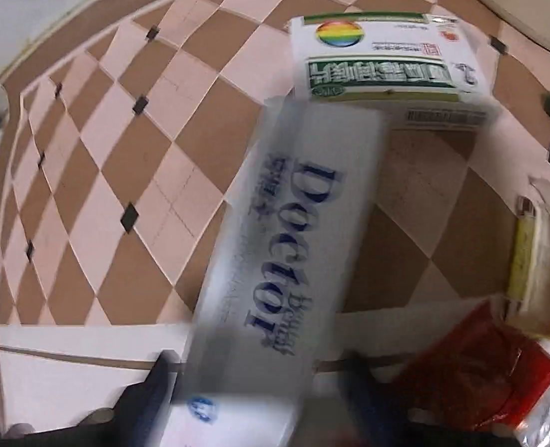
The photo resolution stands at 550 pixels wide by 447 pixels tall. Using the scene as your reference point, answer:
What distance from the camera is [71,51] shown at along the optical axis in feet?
0.979

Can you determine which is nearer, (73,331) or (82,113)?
(73,331)

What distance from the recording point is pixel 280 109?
0.109m

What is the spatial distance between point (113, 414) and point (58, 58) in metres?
0.455

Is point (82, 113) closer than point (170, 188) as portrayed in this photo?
No

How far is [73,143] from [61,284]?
0.142 m

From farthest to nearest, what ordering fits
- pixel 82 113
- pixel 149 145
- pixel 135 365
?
pixel 82 113
pixel 149 145
pixel 135 365

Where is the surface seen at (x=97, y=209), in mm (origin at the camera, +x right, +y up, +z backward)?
(-142, 16, -216)

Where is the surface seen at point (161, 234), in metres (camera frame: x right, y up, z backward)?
(-0.075, -0.006, -0.191)

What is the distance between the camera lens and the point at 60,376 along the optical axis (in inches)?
7.49

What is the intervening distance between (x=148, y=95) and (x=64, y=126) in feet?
0.411

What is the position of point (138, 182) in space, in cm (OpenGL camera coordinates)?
(-10.0, 3.3, -20.9)

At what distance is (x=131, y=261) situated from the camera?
0.636 ft

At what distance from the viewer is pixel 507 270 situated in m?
0.123

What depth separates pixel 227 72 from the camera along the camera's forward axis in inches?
8.37

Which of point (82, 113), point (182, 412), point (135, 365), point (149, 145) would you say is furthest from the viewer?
point (82, 113)

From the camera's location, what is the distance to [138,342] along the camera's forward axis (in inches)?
6.98

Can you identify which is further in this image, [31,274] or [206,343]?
[31,274]

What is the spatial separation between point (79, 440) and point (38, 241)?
0.267m

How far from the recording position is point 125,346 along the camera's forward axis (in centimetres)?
17.9

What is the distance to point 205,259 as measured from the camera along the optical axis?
0.177 meters

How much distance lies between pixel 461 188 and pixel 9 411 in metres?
0.481

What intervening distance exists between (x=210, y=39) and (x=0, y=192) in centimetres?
31.6
